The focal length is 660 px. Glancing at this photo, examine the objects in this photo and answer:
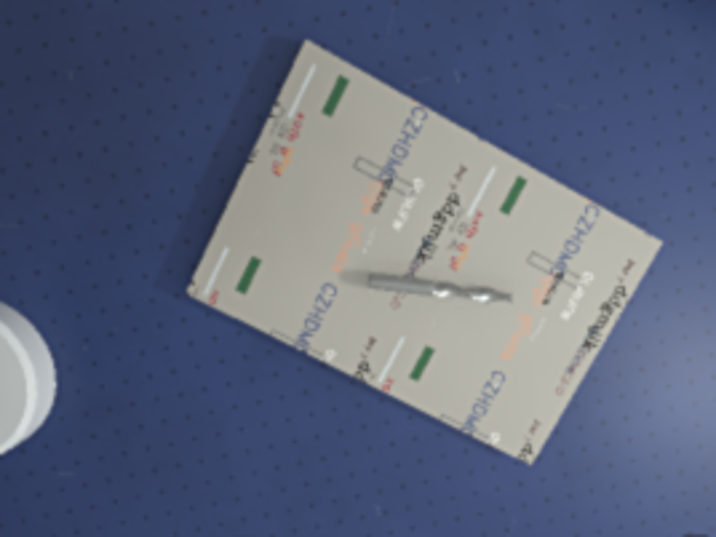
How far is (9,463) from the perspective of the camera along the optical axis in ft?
1.322

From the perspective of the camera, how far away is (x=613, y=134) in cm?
33.7

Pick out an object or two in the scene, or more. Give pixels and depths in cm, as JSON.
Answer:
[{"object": "book", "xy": [428, 217], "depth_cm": 34.6}]

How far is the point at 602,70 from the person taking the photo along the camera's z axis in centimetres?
33.4

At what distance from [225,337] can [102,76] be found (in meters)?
0.145

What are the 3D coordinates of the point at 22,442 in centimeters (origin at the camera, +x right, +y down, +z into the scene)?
(-18.3, 9.8, 40.0)

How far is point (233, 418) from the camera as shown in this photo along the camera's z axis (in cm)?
38.3

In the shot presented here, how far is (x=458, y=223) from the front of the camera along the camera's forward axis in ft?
1.128

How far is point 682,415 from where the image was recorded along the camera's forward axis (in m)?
0.349

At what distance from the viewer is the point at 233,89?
1.184ft

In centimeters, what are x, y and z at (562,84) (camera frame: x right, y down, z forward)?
(10.7, -9.6, 33.8)

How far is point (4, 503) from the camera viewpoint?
0.407 metres
